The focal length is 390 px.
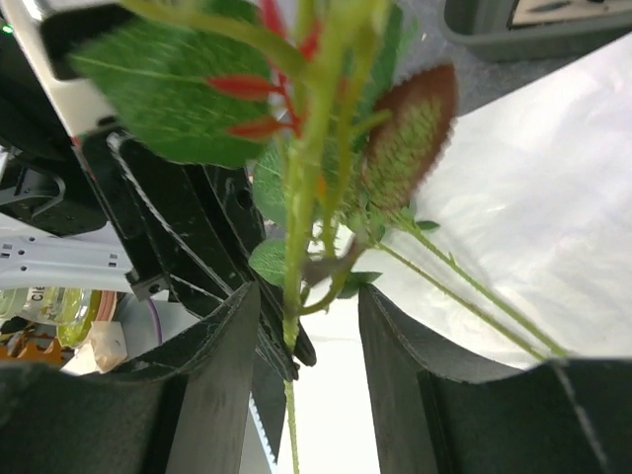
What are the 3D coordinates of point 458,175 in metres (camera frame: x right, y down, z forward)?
(0.160, -0.069, 0.426)

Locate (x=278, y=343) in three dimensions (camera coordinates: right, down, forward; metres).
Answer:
(-0.015, 0.046, 0.169)

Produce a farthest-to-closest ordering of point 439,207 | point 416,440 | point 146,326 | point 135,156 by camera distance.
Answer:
point 146,326
point 439,207
point 135,156
point 416,440

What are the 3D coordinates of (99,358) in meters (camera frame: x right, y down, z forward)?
(-0.419, 0.236, 0.745)

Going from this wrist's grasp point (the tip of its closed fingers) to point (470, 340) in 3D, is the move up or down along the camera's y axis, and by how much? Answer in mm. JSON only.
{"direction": "down", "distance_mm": 77}

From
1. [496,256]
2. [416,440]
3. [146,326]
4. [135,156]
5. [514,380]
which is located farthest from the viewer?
[146,326]

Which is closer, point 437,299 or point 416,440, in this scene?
point 416,440

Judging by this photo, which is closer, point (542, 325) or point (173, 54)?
point (173, 54)

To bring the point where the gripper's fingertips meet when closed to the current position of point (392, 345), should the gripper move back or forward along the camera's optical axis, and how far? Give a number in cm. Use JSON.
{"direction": "back", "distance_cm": 6.2}

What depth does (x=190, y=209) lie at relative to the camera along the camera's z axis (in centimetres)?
16.1

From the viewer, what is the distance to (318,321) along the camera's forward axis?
1.626ft

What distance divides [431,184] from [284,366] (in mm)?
337

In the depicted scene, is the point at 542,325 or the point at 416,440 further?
the point at 542,325

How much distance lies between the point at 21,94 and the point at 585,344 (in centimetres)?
41.4

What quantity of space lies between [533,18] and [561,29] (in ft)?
0.200

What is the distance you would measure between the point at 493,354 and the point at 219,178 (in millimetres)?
307

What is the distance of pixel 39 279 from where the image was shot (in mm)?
416

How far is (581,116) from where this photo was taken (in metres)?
0.361

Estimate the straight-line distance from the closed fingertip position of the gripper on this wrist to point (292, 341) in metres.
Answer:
0.031

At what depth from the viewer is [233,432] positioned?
98mm

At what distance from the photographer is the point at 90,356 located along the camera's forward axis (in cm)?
75.9

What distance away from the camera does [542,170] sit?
1.213 ft

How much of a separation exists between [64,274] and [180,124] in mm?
424

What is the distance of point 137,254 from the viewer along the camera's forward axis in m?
0.194

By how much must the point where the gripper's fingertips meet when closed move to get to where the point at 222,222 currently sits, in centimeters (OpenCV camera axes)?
(-3.9, -2.8, 2.4)

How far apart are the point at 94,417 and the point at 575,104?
1.464 feet

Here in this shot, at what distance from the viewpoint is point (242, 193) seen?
17.5 centimetres
